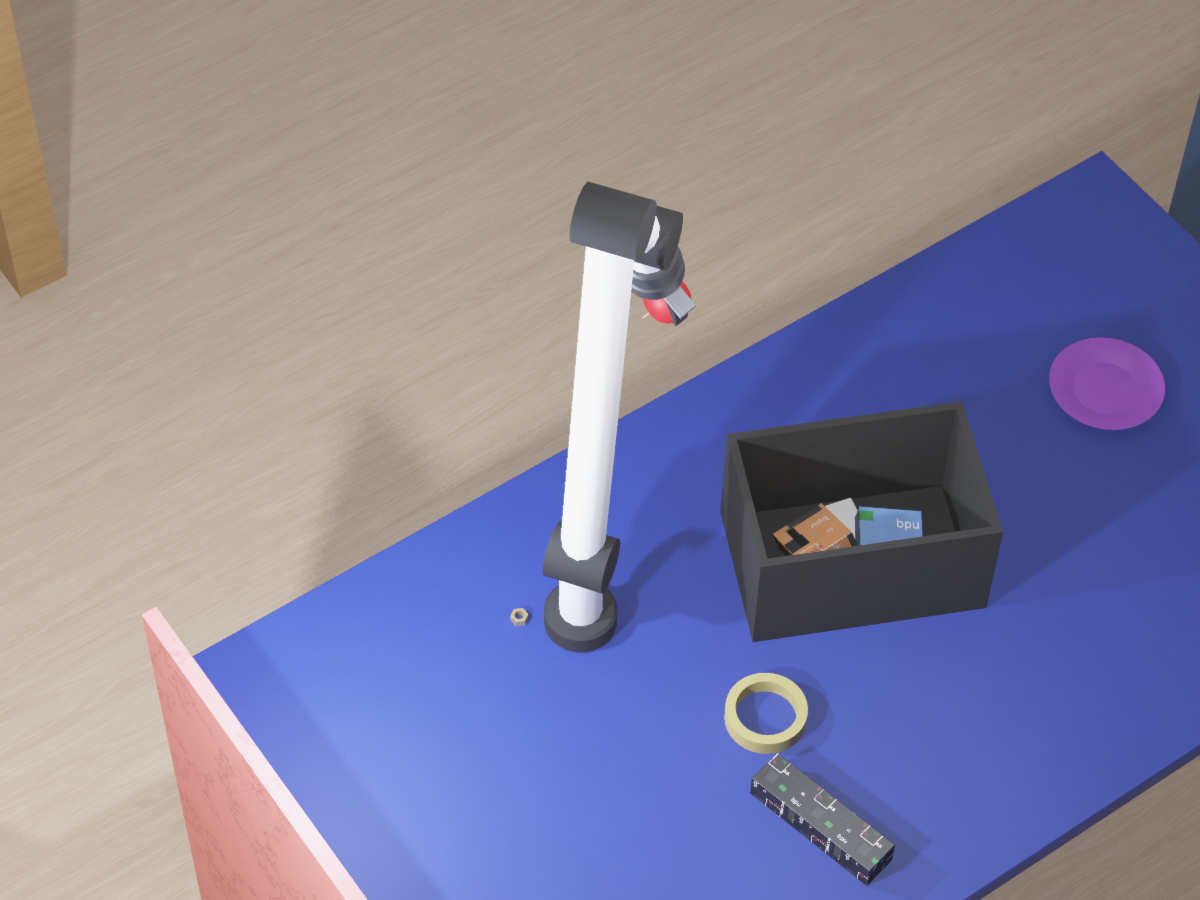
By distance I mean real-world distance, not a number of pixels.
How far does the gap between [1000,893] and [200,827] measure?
3.810 feet

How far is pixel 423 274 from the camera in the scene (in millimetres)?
4872

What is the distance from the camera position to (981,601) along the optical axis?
368.5cm

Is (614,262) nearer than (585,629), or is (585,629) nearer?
(614,262)

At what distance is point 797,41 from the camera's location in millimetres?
5191

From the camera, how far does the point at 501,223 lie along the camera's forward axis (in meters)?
4.94

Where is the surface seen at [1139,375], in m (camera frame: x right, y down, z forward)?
(0.715, -0.099, 3.908)

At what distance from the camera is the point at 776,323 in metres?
4.82

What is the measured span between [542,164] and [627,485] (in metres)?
1.33

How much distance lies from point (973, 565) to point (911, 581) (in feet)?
0.26

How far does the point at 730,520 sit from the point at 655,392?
1048mm

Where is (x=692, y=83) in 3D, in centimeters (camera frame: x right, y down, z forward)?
(16.1, -63.8, 512.9)

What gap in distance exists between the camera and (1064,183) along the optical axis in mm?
4113

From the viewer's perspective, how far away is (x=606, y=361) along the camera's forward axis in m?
3.29

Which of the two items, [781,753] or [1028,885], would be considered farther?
[1028,885]

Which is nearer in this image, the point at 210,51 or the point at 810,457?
the point at 810,457

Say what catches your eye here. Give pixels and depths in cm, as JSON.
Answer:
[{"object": "plate", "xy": [1107, 383], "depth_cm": 390.5}]

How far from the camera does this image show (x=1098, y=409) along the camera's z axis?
3879 millimetres
